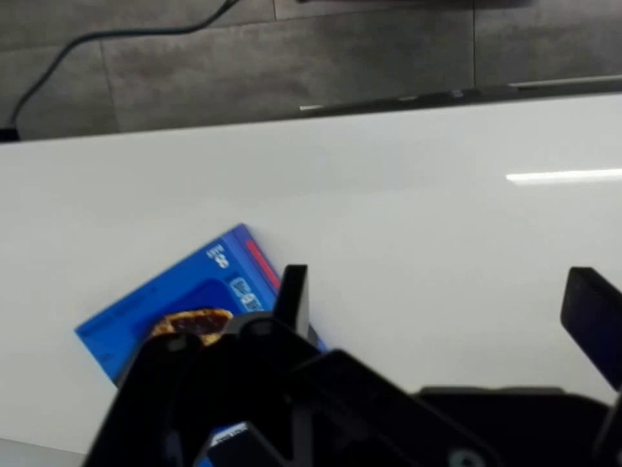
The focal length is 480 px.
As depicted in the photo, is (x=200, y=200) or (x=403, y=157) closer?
(x=403, y=157)

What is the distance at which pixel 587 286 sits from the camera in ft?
0.455

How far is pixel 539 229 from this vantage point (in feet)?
1.039

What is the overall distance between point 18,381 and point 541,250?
0.449m

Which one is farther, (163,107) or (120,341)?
(163,107)

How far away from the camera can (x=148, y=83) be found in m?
1.265

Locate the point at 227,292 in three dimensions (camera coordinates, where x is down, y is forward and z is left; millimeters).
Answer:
(40, 328, 56)

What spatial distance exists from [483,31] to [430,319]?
0.927 meters

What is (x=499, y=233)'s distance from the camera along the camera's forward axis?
1.059 feet

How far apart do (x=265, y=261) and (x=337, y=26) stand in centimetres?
93.2

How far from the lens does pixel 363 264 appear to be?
13.71 inches

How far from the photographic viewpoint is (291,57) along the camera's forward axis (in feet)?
3.843

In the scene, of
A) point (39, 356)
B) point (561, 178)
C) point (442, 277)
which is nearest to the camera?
point (561, 178)

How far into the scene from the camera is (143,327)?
0.347 metres

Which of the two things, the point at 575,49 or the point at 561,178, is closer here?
the point at 561,178

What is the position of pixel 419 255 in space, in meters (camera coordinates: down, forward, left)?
(0.016, 0.338, -0.078)

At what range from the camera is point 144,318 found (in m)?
0.345

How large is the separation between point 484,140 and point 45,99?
1347 millimetres

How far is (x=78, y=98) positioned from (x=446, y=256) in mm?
1267

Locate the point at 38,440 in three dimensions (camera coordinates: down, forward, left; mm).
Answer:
(188, 452, 247)

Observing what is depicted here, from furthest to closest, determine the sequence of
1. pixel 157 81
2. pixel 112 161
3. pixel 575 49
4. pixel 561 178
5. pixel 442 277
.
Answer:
pixel 157 81, pixel 575 49, pixel 112 161, pixel 442 277, pixel 561 178

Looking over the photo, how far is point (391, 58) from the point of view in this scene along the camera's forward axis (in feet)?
3.660

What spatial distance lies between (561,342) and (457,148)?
0.162m
